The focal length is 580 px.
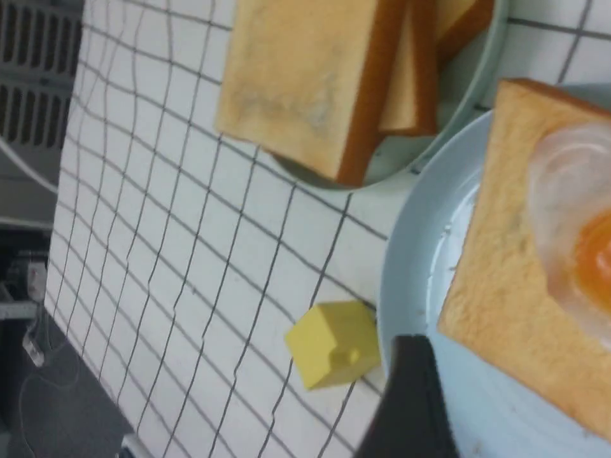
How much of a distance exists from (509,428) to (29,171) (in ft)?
2.175

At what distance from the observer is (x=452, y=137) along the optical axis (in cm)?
26.4

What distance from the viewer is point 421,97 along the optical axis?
0.823 feet

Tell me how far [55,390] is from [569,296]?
2690mm

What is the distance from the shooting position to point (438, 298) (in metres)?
0.278

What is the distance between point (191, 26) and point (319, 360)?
30.1 centimetres

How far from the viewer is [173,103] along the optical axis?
1.598 ft

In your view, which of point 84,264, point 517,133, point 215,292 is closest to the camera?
point 517,133

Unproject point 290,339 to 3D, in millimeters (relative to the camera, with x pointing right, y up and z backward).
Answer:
(-8, -60, -311)

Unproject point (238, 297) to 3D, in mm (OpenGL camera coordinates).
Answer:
(-47, -49, -409)

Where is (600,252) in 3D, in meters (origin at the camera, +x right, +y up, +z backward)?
(0.098, -0.008, -0.189)

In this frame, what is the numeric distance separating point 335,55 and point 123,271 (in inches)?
14.33

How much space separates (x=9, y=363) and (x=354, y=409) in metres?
3.195

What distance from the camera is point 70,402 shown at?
94.27 inches

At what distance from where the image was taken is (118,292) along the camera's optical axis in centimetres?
55.8

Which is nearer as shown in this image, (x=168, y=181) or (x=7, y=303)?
(x=168, y=181)

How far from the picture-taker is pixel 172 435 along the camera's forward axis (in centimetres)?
46.7

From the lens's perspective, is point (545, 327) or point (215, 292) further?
point (215, 292)

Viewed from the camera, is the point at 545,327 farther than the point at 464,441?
No

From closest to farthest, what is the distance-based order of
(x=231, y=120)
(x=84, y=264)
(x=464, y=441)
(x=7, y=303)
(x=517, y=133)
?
(x=517, y=133), (x=464, y=441), (x=231, y=120), (x=84, y=264), (x=7, y=303)

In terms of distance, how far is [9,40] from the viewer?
2.648ft

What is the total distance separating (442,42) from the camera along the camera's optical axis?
0.260 meters

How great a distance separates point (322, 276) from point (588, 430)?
165 mm
